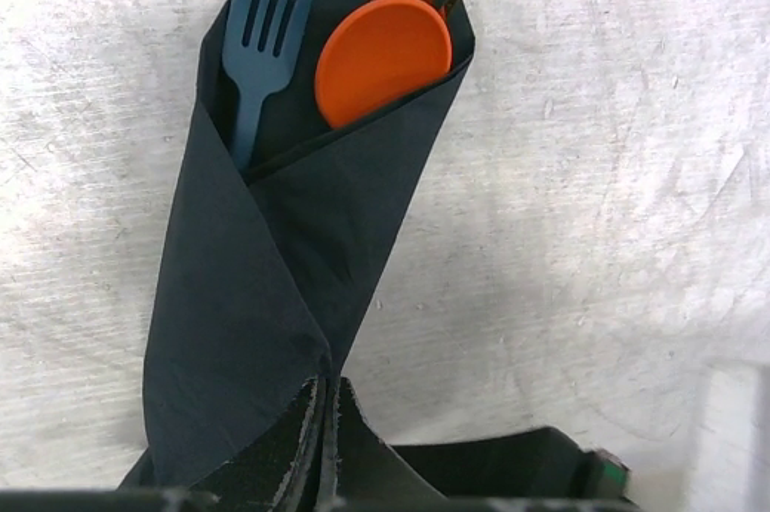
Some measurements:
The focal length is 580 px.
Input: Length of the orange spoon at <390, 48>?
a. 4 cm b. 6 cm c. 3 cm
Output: a.
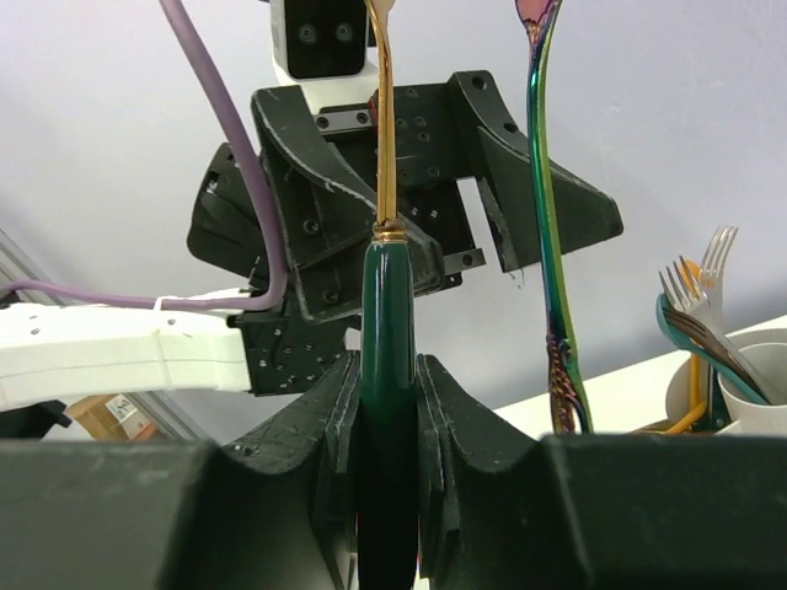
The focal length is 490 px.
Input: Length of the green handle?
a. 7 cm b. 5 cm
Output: b.
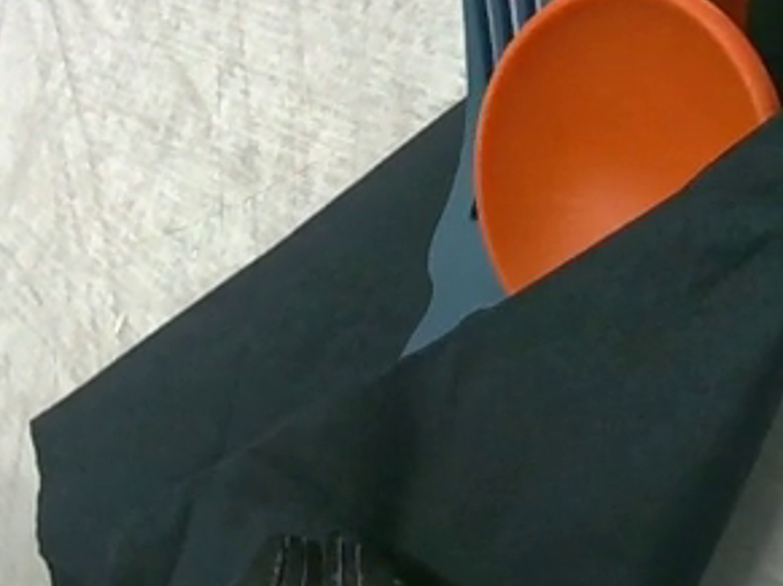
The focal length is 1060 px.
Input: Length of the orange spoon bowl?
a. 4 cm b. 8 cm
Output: a.
